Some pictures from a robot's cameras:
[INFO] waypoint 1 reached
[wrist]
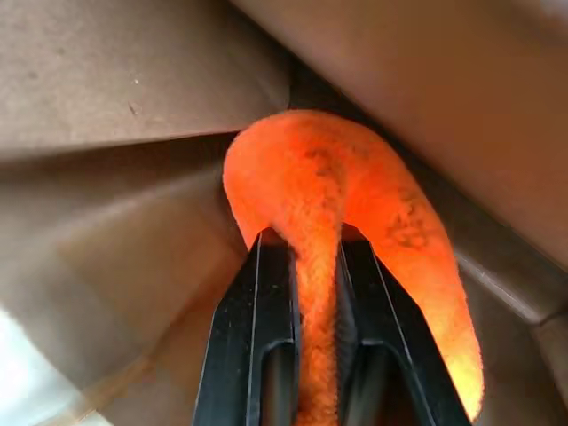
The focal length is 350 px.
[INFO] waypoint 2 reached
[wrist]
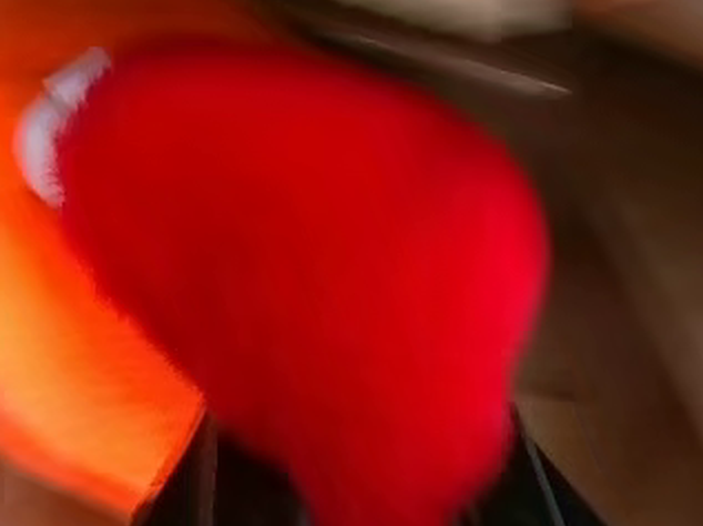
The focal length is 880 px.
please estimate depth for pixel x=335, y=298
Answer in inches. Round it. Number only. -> 3
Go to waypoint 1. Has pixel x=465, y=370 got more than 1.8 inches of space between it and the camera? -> Yep
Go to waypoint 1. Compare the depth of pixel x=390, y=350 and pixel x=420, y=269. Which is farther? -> pixel x=420, y=269
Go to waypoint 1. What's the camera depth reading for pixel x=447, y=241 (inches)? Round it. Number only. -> 4
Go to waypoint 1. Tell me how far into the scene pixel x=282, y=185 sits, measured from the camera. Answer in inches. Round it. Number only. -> 3
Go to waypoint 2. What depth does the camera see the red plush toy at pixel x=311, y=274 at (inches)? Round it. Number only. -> 3
